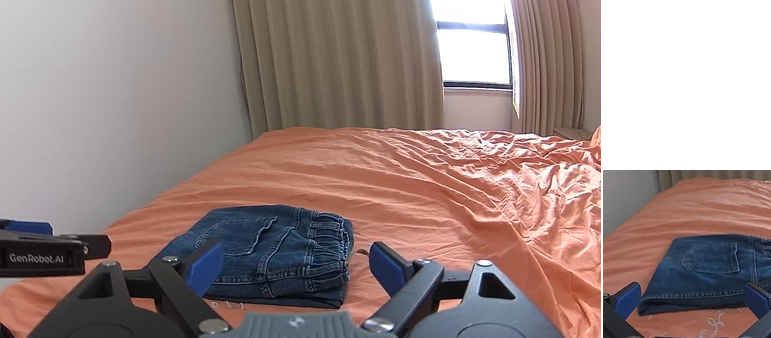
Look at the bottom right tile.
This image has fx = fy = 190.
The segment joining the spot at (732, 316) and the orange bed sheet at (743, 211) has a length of 54.1 centimetres.
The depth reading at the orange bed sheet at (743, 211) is 77.5 centimetres.
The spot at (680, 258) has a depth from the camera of 46.9 centimetres.
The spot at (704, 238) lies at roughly 54.7 centimetres from the camera.
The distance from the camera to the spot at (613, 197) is 134.6 centimetres.
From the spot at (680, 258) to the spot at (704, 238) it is 11.5 centimetres.
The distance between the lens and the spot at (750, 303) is 12.7 centimetres.
